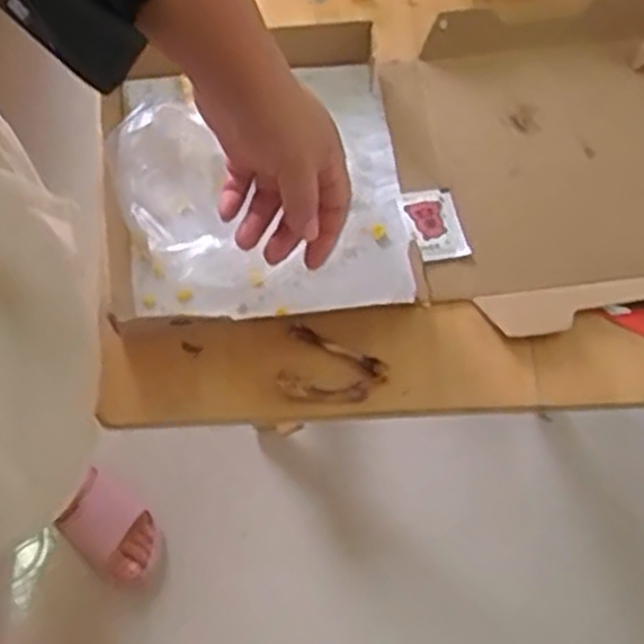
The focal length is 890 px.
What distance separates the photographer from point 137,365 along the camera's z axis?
0.684 m

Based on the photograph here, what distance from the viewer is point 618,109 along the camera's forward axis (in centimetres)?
78.0

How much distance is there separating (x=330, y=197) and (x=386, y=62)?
33.0 cm

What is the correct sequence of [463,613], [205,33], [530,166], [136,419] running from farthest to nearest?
[463,613], [530,166], [136,419], [205,33]

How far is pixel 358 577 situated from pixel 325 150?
858mm

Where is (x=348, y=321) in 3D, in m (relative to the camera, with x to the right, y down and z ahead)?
(0.020, -0.001, 0.697)

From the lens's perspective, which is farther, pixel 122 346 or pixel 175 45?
pixel 122 346

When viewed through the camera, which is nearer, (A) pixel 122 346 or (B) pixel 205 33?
(B) pixel 205 33

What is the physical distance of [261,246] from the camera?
54.0 cm

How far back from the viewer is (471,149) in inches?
30.05

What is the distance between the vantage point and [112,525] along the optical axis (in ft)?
3.834

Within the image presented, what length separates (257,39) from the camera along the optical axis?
1.494 feet

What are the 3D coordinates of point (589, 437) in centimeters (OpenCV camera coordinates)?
(38.0, 16.3, 128.3)

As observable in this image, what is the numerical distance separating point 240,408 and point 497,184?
28.8cm

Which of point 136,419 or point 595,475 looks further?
point 595,475

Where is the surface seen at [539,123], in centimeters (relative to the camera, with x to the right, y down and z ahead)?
(19.0, -17.4, 77.0)

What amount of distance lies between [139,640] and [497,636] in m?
0.496

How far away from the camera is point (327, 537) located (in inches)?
48.45

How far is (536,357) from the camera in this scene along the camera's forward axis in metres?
0.712

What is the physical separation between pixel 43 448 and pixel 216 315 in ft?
0.636

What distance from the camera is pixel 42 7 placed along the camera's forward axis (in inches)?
16.30

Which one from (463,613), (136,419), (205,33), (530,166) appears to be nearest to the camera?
(205,33)
